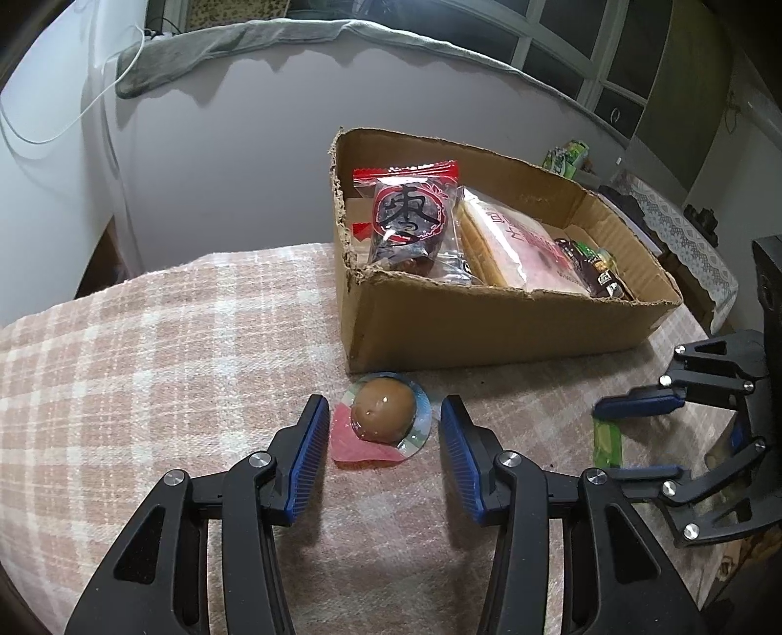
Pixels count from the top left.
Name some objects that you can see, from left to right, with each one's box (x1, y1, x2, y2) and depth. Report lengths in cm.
brown cardboard box: [330, 129, 682, 372], 10.6 cm
dark snack packet: [353, 161, 459, 276], 11.6 cm
packaged bread slice: [457, 187, 589, 296], 15.6 cm
green snack bag: [542, 140, 588, 179], 65.6 cm
dark snack packet: [555, 239, 631, 299], 16.3 cm

